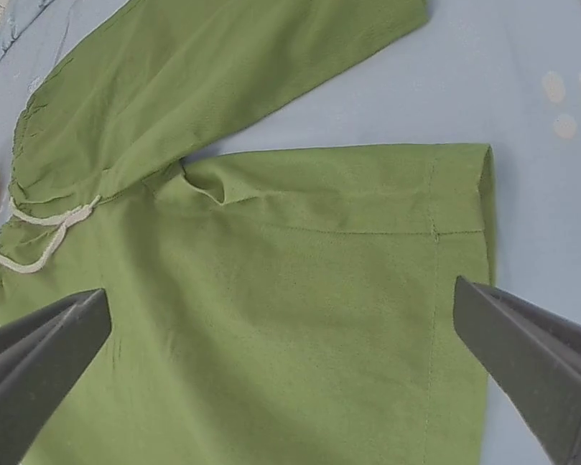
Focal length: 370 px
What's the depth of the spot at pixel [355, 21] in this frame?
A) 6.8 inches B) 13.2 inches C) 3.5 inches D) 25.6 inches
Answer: A
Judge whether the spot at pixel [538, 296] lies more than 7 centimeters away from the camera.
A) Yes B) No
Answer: A
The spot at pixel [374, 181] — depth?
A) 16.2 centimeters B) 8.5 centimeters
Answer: A
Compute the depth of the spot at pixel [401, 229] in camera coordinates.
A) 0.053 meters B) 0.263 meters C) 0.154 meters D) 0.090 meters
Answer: C
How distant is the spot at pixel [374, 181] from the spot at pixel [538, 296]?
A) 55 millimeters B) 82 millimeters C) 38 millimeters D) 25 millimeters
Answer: B
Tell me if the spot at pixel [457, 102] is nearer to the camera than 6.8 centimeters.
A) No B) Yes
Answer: A
